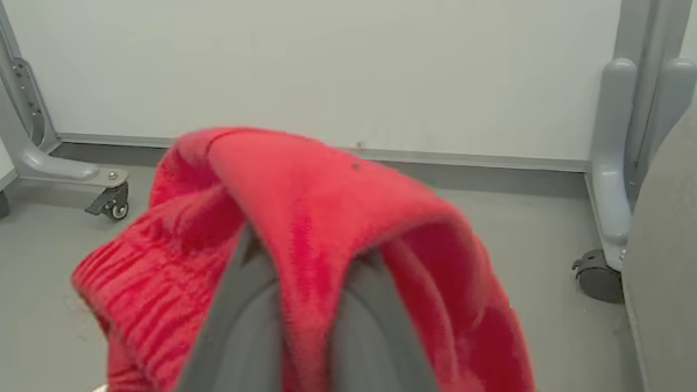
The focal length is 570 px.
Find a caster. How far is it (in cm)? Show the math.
Location: (598, 278)
Opposite edges: (582, 257), (618, 303)
Span in pixels = √((618 − 582)² + (303 − 257)²) = 58 px
Actual span ≈ 6.6 cm
Distance from the camera = focal length × actual span / span in pixels = 570 × 6.6 / 58 = 64.9 cm
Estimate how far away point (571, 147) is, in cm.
80.0
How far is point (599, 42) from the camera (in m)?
0.720
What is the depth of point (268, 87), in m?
0.904
